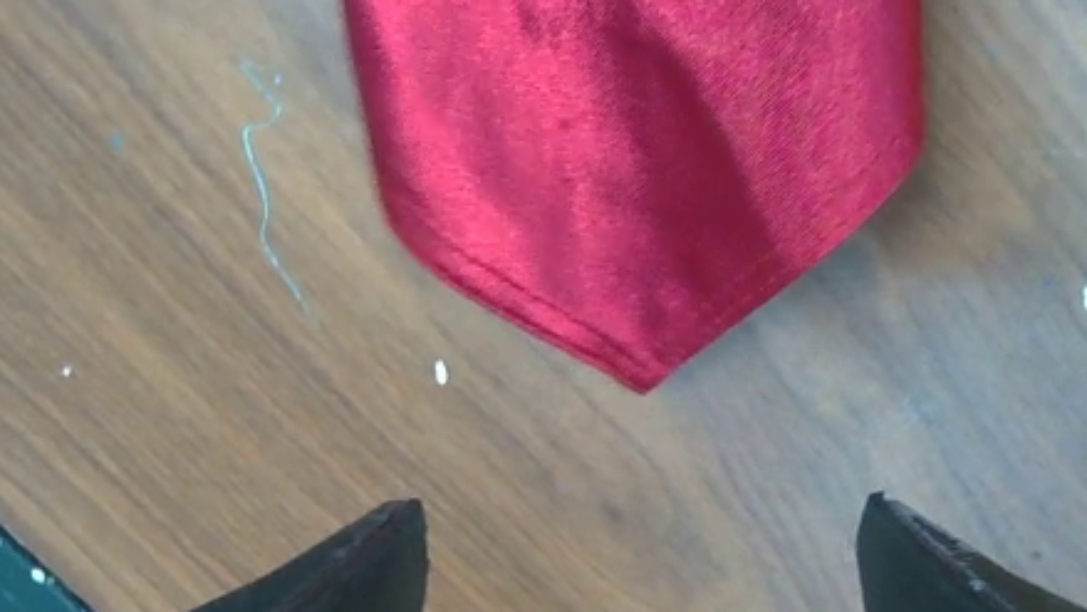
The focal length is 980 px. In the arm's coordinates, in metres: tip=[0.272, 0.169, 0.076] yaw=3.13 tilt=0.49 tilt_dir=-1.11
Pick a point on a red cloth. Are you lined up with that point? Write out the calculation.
Red cloth: pixel (632, 8)
Going straight down, the gripper lands at: (716, 353)
Gap right in the picture ~ -0.016 m
Gap up in the picture ~ 0.070 m
Picture right, in the arm's axes = (cos(yaw), sin(yaw)) = (cos(3.13), sin(3.13)) = (-1.000, 0.012)
Picture up, in the arm's axes = (-sin(yaw), cos(yaw)) = (-0.012, -1.000)
Move = gap right * picture right + gap up * picture up = -0.016 * (-1.000, 0.012) + 0.070 * (-0.012, -1.000) = (0.015, -0.070) m
Goal = tip + move = (0.272, 0.169) + (0.015, -0.070) = (0.287, 0.099) m
Distance to move = sqrt(0.015**2 + (-0.070)**2) = 0.072 m
Lined up (within 0.02 m)? 0.072 >= 0.02, so no
